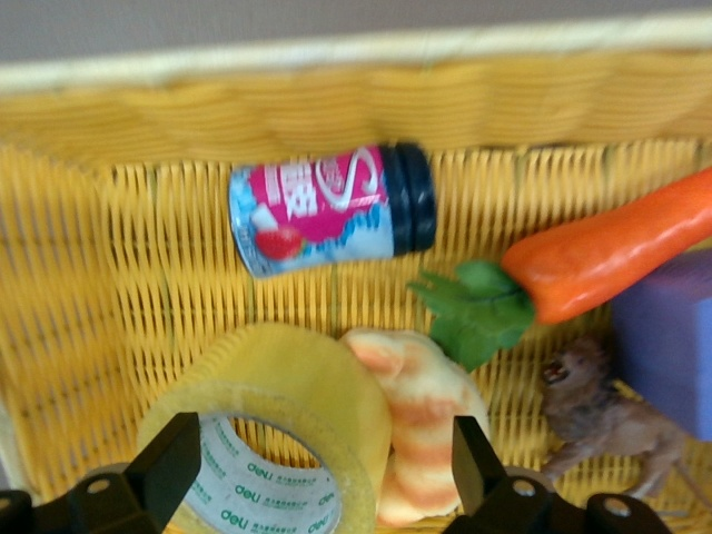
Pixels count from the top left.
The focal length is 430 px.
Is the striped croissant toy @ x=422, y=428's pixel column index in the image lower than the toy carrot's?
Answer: yes
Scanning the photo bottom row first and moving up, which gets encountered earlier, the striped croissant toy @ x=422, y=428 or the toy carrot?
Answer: the striped croissant toy
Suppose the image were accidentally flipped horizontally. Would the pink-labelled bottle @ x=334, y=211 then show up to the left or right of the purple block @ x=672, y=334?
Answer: right
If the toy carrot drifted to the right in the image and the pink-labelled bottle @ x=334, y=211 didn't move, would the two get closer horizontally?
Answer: no
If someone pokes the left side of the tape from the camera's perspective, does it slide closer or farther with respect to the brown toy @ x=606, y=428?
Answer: closer
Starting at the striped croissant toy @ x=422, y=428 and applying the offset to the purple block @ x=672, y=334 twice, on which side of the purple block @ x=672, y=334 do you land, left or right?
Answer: right
